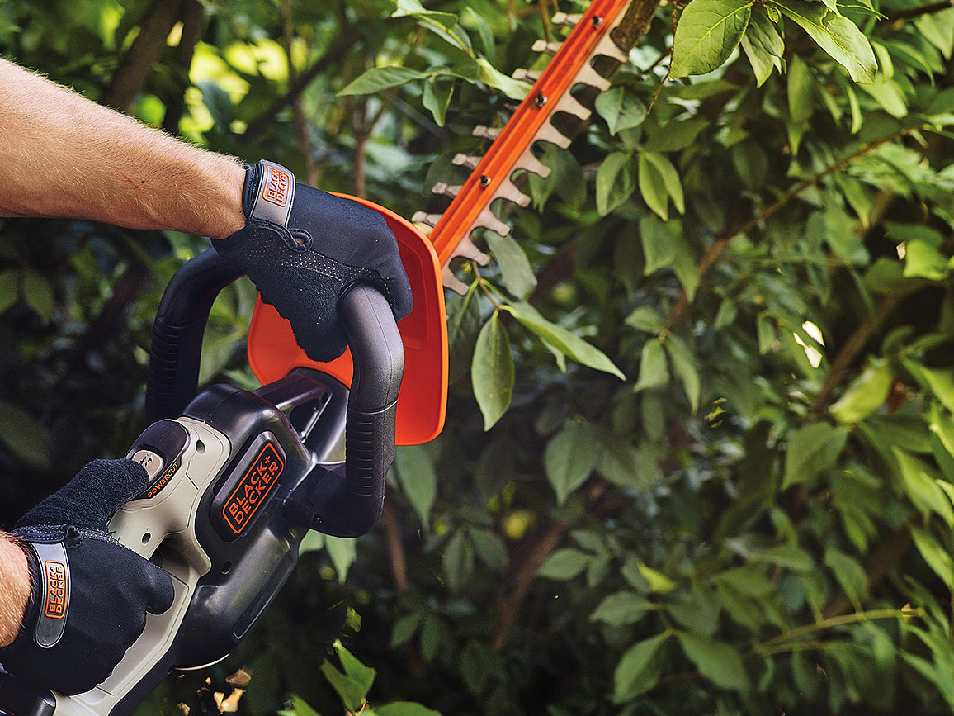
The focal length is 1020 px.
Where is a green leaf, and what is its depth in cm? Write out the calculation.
Position in the image: (563, 339)
Edge pixels: (506, 305), (623, 377)
Size in pixels = √((623 - 506)² + (377 - 305)²) = 137 px
True size ≈ 10.6 cm
Distance = focal length × true size / size in pixels = 1020 × 10.6 / 137 = 78.9 cm
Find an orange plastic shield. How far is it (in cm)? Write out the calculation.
Position in the image: (413, 334)
Edge pixels: (247, 349), (446, 336)
Size in pixels = √((446 - 247)² + (349 - 336)²) = 199 px
True size ≈ 14.2 cm
Distance = focal length × true size / size in pixels = 1020 × 14.2 / 199 = 72.8 cm
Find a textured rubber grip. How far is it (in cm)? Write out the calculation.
Position in the image: (363, 424)
Edge pixels: (342, 534), (381, 294)
Size in pixels = √((381 - 342)² + (534 - 294)²) = 243 px
True size ≈ 15.9 cm
Distance = focal length × true size / size in pixels = 1020 × 15.9 / 243 = 66.7 cm
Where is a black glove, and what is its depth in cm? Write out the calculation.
Position in the image: (82, 582)
Edge pixels: (63, 693), (107, 459)
Size in pixels = √((107 - 63)² + (693 - 459)²) = 238 px
True size ≈ 14.1 cm
Distance = focal length × true size / size in pixels = 1020 × 14.1 / 238 = 60.4 cm
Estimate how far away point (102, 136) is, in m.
0.684
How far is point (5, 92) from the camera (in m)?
0.685
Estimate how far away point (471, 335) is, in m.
0.819
